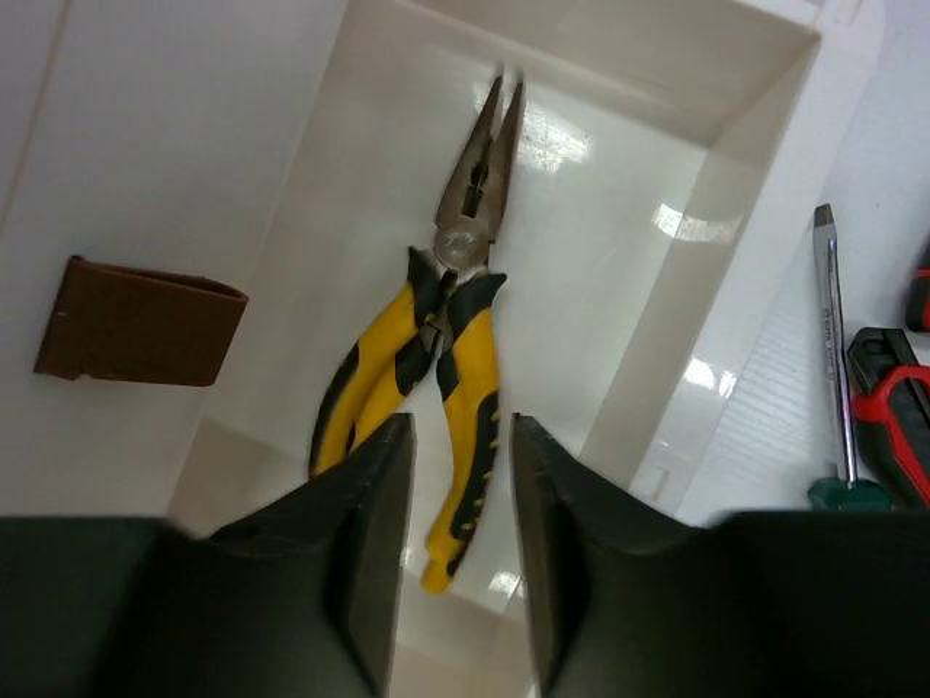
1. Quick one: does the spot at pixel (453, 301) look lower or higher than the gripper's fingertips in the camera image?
higher
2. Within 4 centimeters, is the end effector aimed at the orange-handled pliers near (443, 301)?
yes
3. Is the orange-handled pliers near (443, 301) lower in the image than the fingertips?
no
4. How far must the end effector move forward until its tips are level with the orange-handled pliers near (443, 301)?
roughly 60 millimeters
